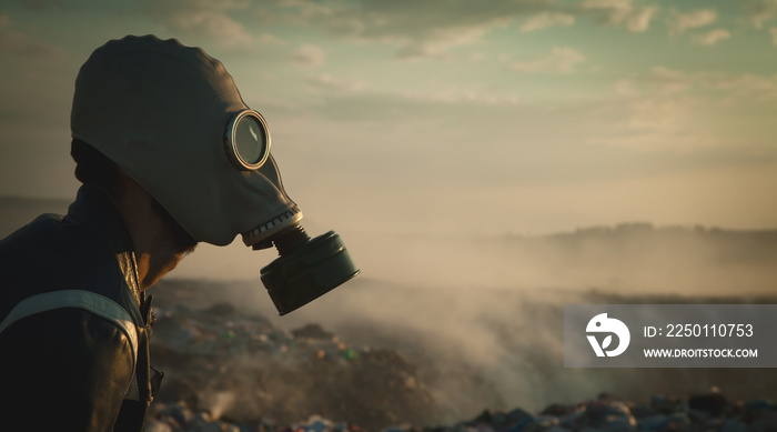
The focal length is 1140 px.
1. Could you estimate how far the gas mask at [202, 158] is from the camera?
The distance between the camera and the gas mask at [202, 158] comes out to 1.31m.
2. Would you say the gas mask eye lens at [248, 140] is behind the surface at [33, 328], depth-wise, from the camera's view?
yes
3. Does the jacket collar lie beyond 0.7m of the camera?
yes
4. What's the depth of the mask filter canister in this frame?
In this image, the depth of the mask filter canister is roughly 1.42m.
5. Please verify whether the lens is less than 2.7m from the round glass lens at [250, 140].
yes
